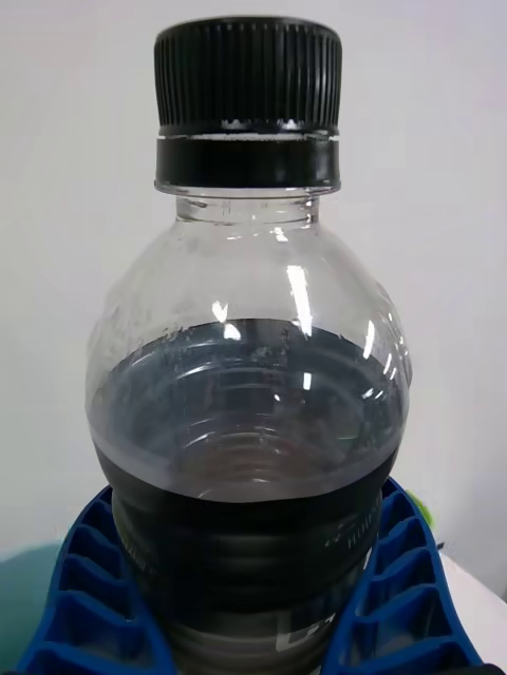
* **the spot at x=354, y=160 depth:** 468 mm
* **the spot at x=490, y=652 distance to camera:** 660 mm
* **camera-nearest of the spot at x=360, y=148 and the spot at x=92, y=126:** the spot at x=92, y=126
